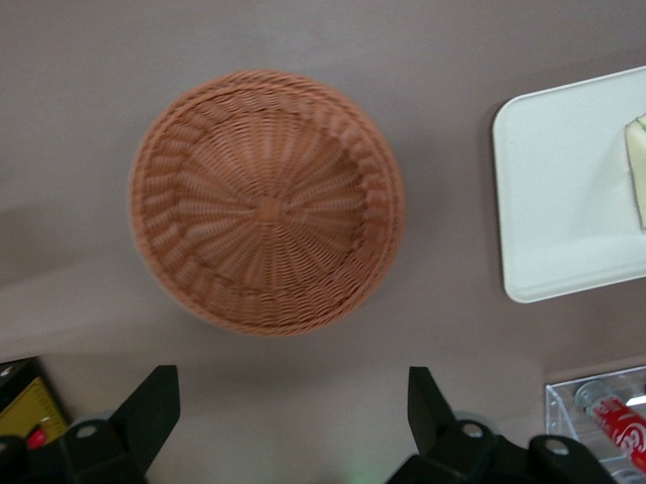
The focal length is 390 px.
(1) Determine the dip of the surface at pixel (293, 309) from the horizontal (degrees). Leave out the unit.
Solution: 57
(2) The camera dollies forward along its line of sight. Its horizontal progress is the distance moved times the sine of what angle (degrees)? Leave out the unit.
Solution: 19
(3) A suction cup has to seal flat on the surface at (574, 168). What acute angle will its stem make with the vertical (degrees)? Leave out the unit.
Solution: 0
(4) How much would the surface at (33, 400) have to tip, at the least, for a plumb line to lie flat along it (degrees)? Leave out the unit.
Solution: 3
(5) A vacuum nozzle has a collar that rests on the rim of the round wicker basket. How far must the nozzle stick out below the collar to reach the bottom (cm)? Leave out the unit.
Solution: 4.8
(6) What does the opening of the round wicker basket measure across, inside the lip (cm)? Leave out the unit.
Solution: 27.4
